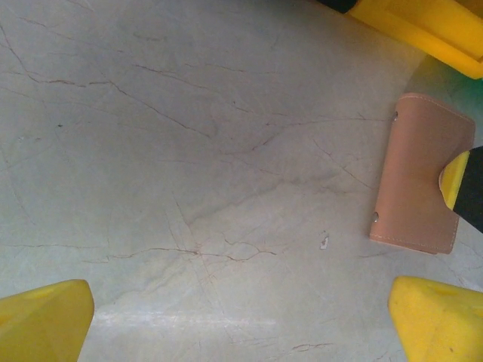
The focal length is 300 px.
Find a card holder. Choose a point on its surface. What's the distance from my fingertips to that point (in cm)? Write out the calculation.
Where the fingertips would meet: at (239, 294), depth ≈ 9.3 cm
Card holder: at (430, 133), depth ≈ 20.4 cm
Forward = object depth - fingertip depth = 20.4 - 9.3 = 11.1 cm
Right of the fingertips ≈ 13.3 cm
Down from the fingertips ≈ -6.9 cm
Distance = √(forward² + right² + down²) = √(11.1² + 13.3² + (-6.9)²) = 18.6 cm
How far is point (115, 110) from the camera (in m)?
0.155
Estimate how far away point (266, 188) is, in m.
0.186
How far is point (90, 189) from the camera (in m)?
0.152
